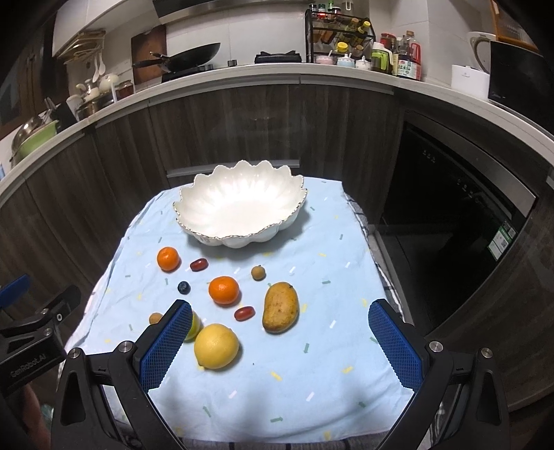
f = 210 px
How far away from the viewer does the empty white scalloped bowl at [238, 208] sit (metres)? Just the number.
0.492
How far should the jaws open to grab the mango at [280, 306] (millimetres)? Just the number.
49
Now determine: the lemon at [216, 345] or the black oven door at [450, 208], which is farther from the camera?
black oven door
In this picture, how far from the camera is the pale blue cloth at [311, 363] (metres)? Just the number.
0.242
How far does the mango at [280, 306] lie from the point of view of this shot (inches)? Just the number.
11.0
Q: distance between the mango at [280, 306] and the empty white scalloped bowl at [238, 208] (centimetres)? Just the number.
28.7
